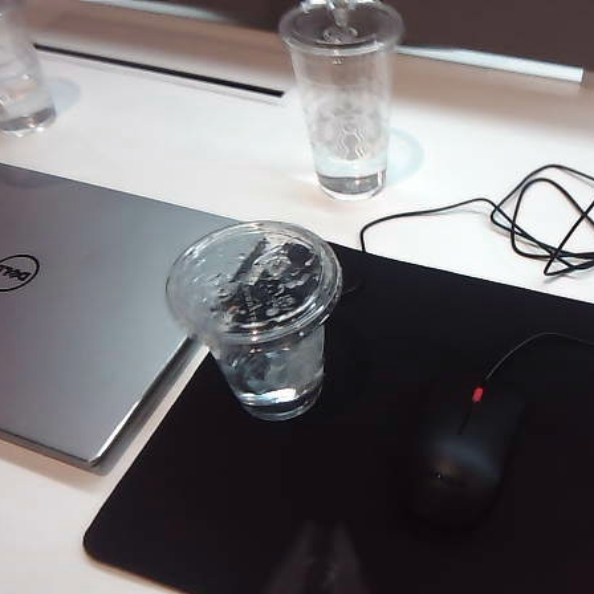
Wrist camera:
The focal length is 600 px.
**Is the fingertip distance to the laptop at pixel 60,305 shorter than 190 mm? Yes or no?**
No.

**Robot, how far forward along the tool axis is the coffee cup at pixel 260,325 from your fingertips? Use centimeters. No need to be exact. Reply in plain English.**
Along the tool axis, the coffee cup at pixel 260,325 sits beyond the tool tip by 20 cm.

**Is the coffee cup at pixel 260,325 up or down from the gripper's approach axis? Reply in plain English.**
To aim directly at the coffee cup at pixel 260,325, the end effector must shift, in its own frame, down.

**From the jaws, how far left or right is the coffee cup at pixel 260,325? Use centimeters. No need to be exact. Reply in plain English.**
The left/right gap between the gripper fingers and the coffee cup at pixel 260,325 measures 6 cm left.

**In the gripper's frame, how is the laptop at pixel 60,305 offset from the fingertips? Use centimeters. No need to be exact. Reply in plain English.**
Using the gripper's own axes, the move from the fingertips to the laptop at pixel 60,305 is 24 cm left, 15 cm down and 32 cm forward.

